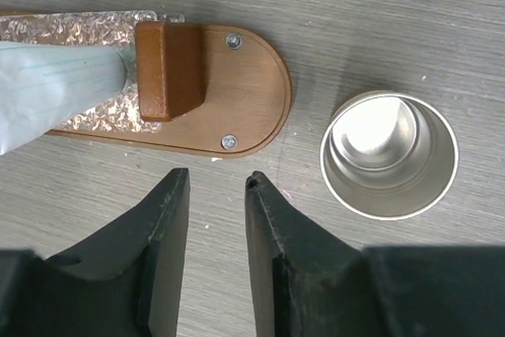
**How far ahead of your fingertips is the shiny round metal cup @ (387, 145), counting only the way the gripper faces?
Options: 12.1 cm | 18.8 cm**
12.1 cm

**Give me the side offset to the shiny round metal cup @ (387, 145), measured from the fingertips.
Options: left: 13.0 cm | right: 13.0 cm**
right: 13.0 cm

